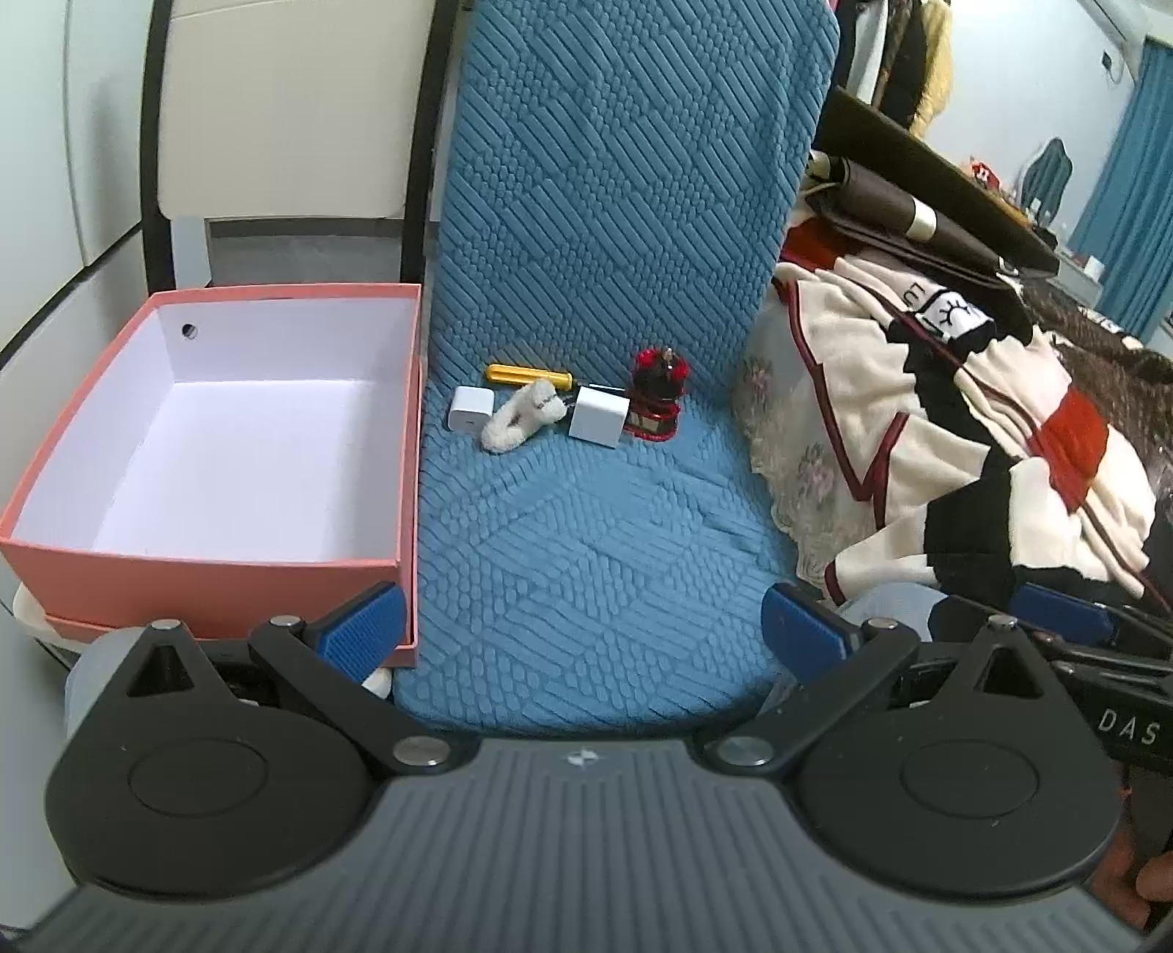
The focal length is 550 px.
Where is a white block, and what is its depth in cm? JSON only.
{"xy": [600, 411], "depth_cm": 54.4}
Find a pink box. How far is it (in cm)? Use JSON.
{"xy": [229, 471], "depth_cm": 43.3}
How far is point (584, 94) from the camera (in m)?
0.423
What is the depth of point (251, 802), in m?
0.044
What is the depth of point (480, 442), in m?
0.532
